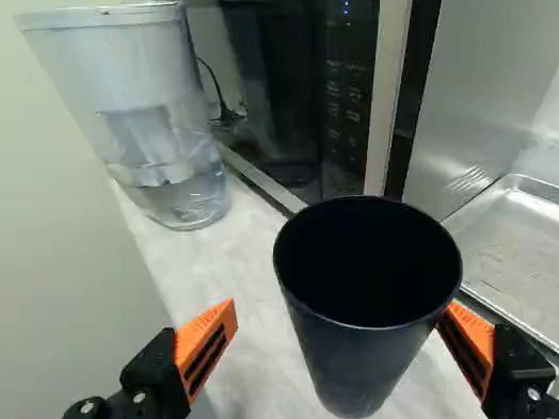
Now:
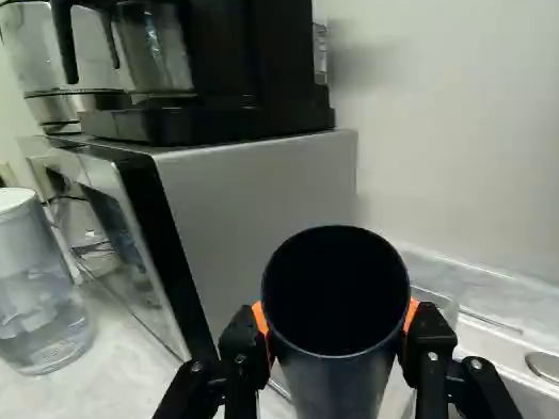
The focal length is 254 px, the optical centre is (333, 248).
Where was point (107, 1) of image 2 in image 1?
out of view
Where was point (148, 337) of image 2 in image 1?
[282, 211]
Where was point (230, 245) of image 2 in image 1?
[460, 66]
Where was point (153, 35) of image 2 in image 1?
out of view
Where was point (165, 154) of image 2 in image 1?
out of view
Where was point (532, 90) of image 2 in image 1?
out of view
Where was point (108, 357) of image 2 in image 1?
[246, 225]
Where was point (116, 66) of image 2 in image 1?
out of view
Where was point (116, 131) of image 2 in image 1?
out of view
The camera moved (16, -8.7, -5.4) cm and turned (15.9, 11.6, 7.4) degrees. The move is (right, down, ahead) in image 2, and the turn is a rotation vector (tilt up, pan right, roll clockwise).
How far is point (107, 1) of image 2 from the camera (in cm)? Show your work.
In image 1: out of view, so can't triangulate
Depth ≈ 28.7 cm
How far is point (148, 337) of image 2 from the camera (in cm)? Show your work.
In image 1: (282, 211)
Lens distortion: small
Without the rotation = (282, 211) rotated by (-15.9, -11.6, -7.4) degrees = (225, 293)
Shift in x = 225 - 148 = 77 px
Pixels from centre = 225 - 333 = -108 px
Depth = (focal length · move right - pixels from centre · move ahead) / shift = (254 · 16 - (-108) · (-5.4)) / 77 = (4064 - 583.2) / 77 = 3480.8 / 77 = 45.2 cm
